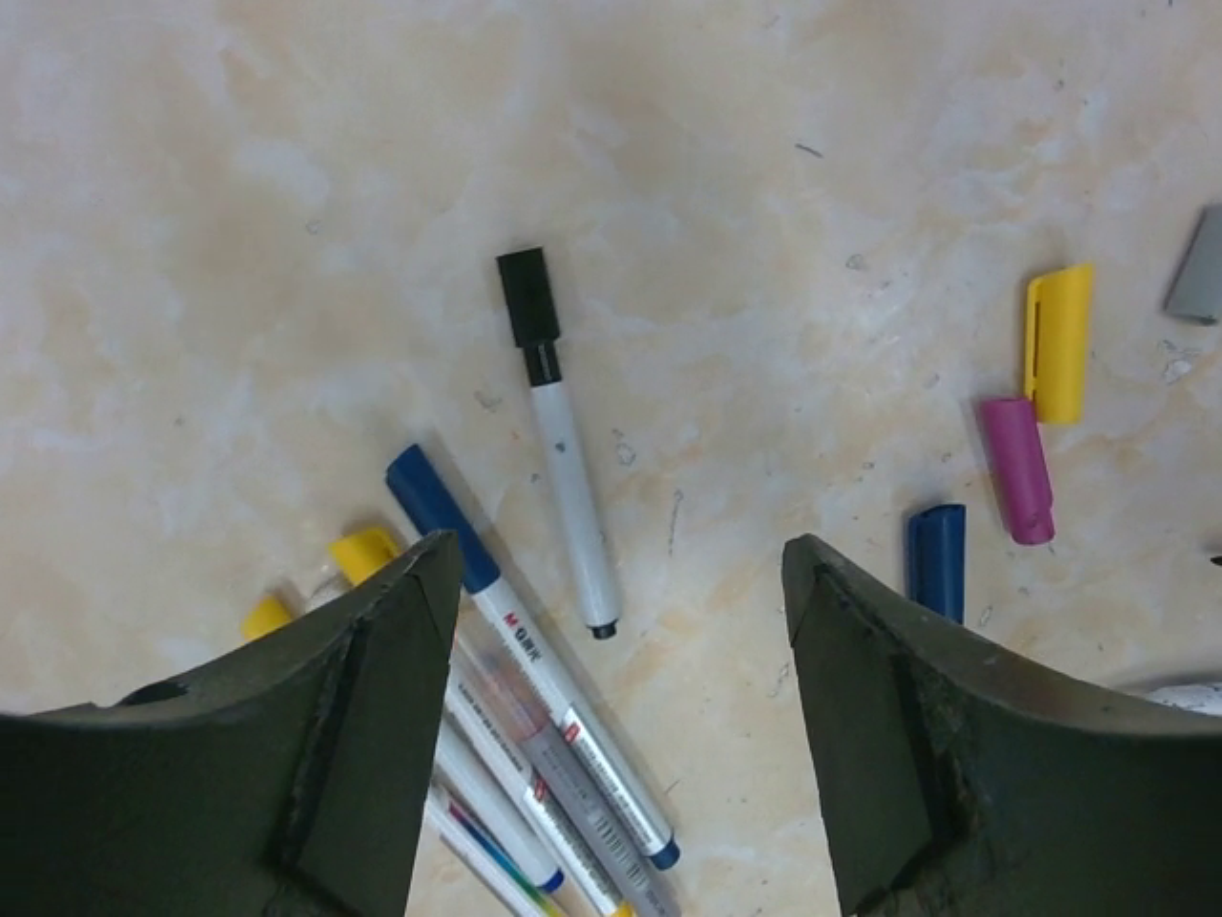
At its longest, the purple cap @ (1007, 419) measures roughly 4 cm.
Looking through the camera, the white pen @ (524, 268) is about 18 cm away.
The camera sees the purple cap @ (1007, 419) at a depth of 19 cm.
